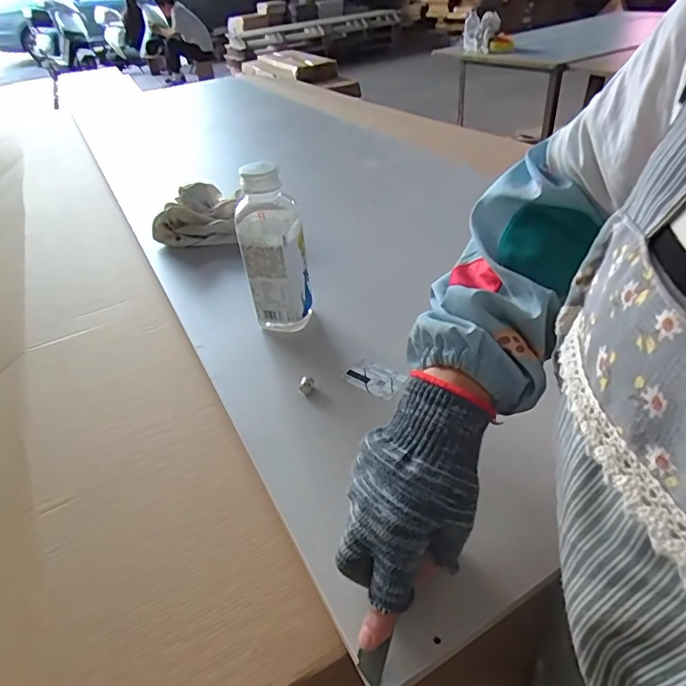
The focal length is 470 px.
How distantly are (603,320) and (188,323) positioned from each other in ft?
1.696

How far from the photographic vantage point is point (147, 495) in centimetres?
41.7

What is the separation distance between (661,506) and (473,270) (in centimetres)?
23.7

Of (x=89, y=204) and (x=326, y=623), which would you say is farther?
(x=89, y=204)

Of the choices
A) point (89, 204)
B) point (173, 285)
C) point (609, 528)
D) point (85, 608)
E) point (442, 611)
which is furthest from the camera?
point (89, 204)

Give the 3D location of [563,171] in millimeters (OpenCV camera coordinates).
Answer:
(142, -110, 304)

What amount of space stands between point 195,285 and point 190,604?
43.5 centimetres

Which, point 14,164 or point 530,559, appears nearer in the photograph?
point 530,559

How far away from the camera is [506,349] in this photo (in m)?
0.302

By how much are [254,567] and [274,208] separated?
35.6 cm

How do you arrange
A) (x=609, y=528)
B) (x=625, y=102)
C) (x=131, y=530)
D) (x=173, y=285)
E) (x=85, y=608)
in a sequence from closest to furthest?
1. (x=609, y=528)
2. (x=625, y=102)
3. (x=85, y=608)
4. (x=131, y=530)
5. (x=173, y=285)

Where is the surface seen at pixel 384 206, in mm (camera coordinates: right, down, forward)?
(76, -249, 862)

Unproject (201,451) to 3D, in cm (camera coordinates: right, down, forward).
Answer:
(-13.5, 10.4, 45.2)

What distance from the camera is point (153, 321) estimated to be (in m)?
0.619

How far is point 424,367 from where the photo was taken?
342 millimetres

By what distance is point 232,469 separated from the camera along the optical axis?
431 mm

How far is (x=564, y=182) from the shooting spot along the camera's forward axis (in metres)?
0.302

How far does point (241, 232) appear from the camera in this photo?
489mm

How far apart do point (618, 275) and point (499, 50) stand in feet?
8.535

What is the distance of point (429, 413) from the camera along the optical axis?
1.006 feet

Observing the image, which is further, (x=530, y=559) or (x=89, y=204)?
(x=89, y=204)

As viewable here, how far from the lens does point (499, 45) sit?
89.25 inches

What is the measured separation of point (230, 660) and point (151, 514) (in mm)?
141
